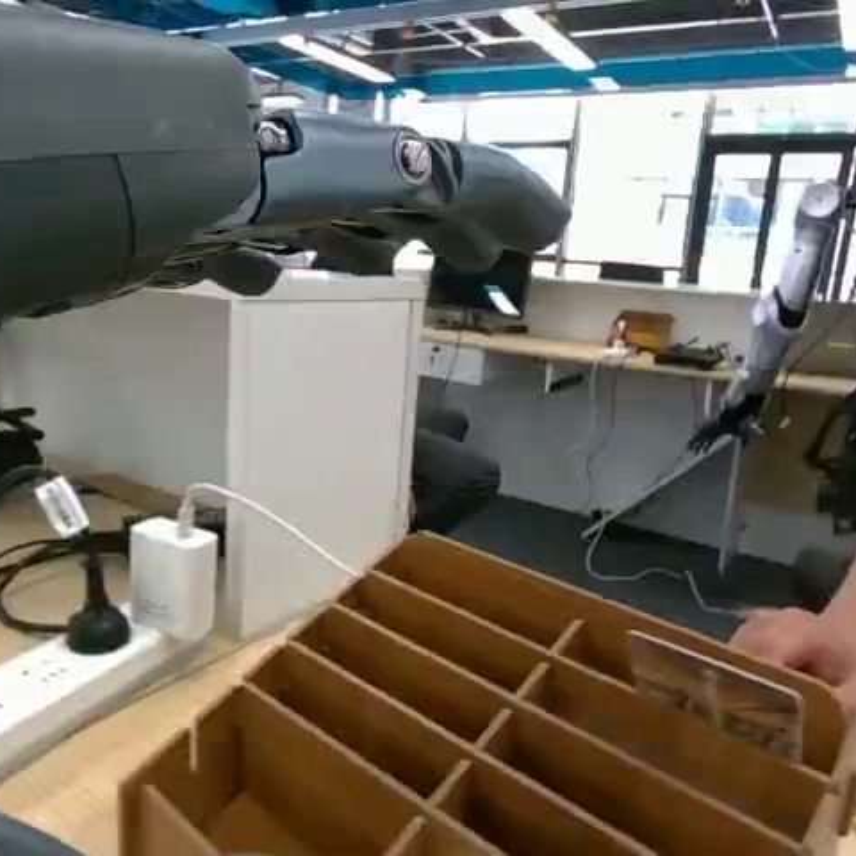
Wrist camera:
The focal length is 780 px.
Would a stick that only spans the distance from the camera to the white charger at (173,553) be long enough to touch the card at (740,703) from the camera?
yes
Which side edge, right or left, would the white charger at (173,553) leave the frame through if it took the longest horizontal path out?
right
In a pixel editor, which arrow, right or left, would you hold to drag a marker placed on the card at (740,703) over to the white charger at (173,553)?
left
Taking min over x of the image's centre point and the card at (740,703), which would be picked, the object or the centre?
the centre
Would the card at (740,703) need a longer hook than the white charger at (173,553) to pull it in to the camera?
no
